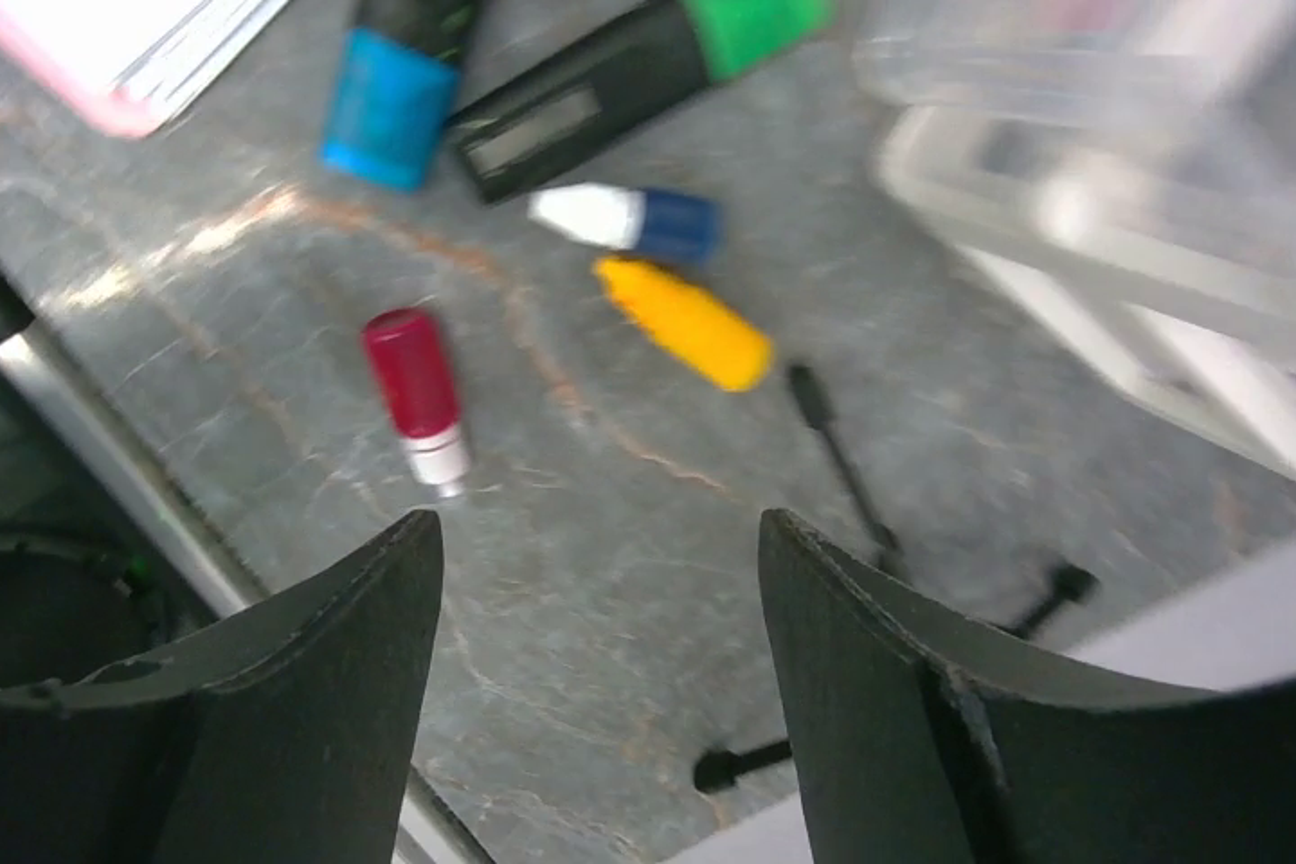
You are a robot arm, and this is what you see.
If you number the objects in this photo along a horizontal line so that the blue marker at pixel (407, 40) gets a smaller number than the green marker at pixel (677, 45), do you start counting from the right or left? Answer: left
If you read the image row by row starting at the top edge, which of the yellow cap at pixel (677, 314) or the blue marker at pixel (407, 40) comes up first? Answer: the blue marker
If the picture were rotated 90 degrees clockwise, would the blue marker at pixel (407, 40) appear below or above the green marker at pixel (677, 45)? Answer: above
If a horizontal line swept up the image from its bottom edge, which would it touch first, the yellow cap at pixel (677, 314) or the blue marker at pixel (407, 40)? Answer: the yellow cap
